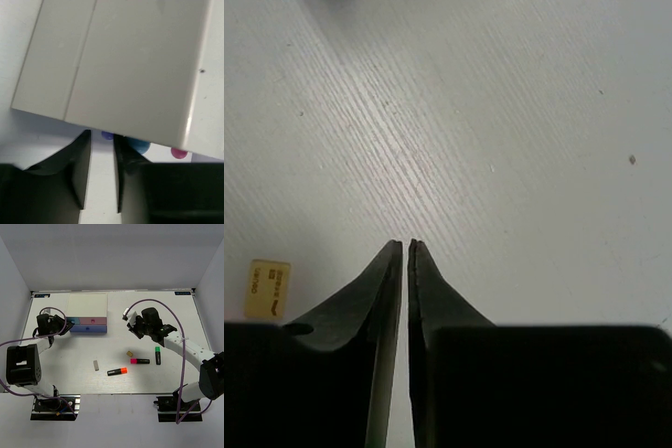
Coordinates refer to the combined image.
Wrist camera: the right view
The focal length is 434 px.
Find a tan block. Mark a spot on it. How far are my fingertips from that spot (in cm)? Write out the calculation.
Where the fingertips would meet: pixel (405, 251), depth: about 14.9 cm
Tan block: pixel (269, 288), depth: about 25.3 cm
Ahead = object depth - fingertip depth = 25.3 - 14.9 = 10.4 cm
Right of the fingertips: about -8.4 cm
Down from the fingertips: about 3.4 cm
Total distance = sqrt(ahead^2 + right^2 + down^2) = sqrt(10.4^2 + (-8.4)^2 + 3.4^2) = 13.8 cm
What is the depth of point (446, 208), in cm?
28.9
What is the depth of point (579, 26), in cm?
31.1
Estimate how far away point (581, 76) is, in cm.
31.2
